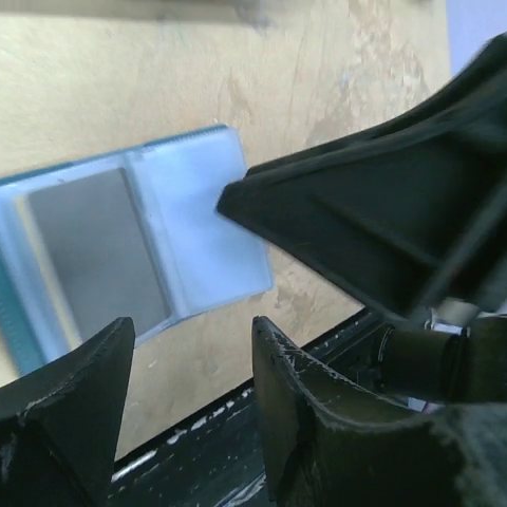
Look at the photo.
Query: How far is the grey card at (88, 226) beyond where the jaws currently end, along the gripper axis (centimetres)?
Result: 6.3
Query: Which way must you shift to be aligned with the grey card at (88, 226): left or right?
Result: left
